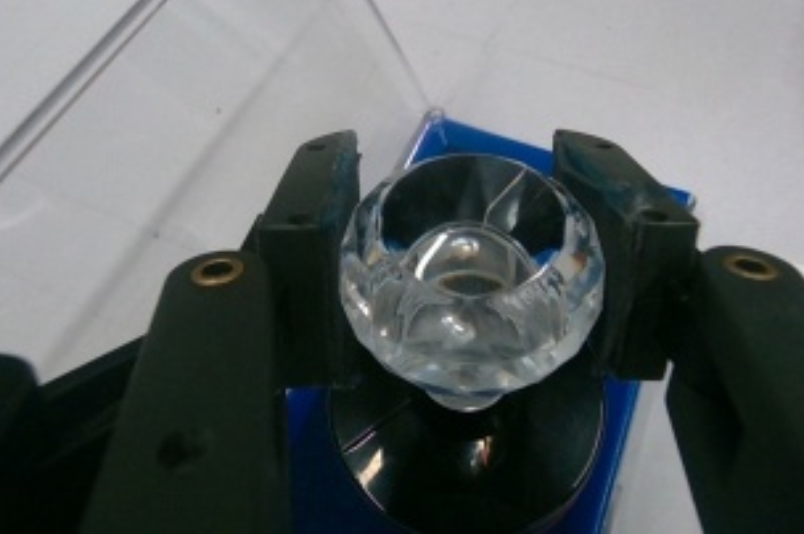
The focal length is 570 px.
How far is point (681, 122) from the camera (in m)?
0.199
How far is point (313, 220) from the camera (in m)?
0.083
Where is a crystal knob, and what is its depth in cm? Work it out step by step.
Position in the image: (469, 249)
Edges: (355, 334), (587, 218)
Apparent size = sqrt((587 - 355)^2 + (334 - 218)^2) = 259 px
True size ≈ 4.2 cm
Distance = focal length * true size / apparent size = 570 * 4.2 / 259 = 9.2 cm
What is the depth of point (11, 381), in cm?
6.0
